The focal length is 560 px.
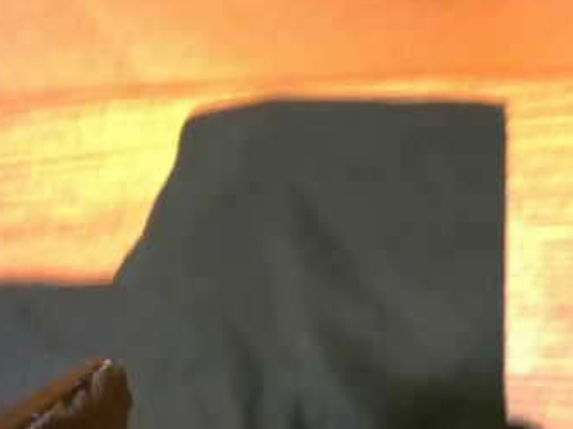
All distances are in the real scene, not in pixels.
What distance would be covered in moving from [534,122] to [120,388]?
0.220m

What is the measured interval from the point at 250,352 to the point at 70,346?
0.273ft

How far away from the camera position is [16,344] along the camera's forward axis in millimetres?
270

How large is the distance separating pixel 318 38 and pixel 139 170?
11.3cm

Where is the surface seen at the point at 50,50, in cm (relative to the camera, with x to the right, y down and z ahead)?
(-11.1, -7.9, 27.5)

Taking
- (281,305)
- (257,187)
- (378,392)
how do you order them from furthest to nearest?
(257,187) → (281,305) → (378,392)

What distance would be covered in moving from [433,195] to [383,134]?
0.040 m

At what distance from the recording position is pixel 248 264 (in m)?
0.257

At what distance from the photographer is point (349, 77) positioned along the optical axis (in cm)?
27.7

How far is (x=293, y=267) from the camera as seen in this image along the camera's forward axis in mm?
251

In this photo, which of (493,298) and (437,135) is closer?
(493,298)

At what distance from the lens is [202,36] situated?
0.838 feet

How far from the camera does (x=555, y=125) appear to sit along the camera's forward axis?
24.5 cm

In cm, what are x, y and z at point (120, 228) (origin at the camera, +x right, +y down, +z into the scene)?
(-7.9, 0.6, 28.0)

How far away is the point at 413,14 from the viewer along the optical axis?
0.228 m

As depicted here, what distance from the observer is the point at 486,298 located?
22.6 centimetres

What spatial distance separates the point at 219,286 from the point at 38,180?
0.389ft

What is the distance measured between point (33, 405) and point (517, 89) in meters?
0.246

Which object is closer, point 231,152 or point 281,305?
point 281,305

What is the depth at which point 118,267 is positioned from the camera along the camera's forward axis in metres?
0.272

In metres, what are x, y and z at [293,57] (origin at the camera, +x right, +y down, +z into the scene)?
(0.004, -0.076, 0.266)

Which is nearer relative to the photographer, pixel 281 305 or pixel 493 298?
pixel 493 298

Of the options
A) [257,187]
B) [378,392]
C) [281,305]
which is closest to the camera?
[378,392]
